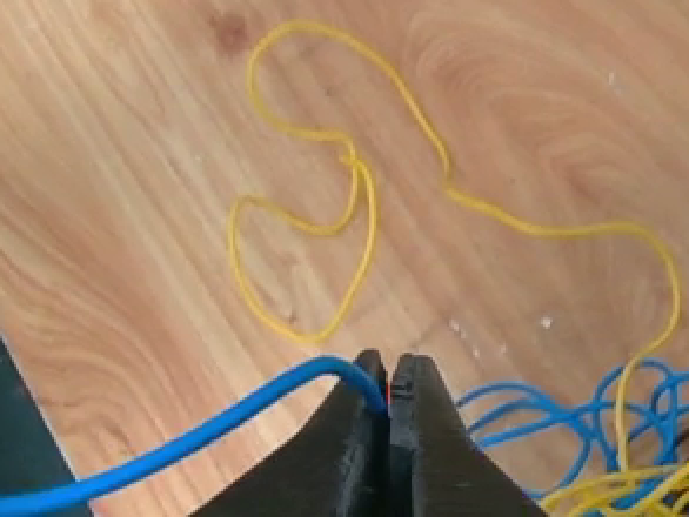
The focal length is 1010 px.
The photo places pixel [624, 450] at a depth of 0.261 meters.
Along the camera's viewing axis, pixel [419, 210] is 0.302 meters out.
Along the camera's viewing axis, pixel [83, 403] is 0.316 meters out.
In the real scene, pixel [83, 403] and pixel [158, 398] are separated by 0.025 meters, point to point.
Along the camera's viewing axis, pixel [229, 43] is 0.338 meters out.
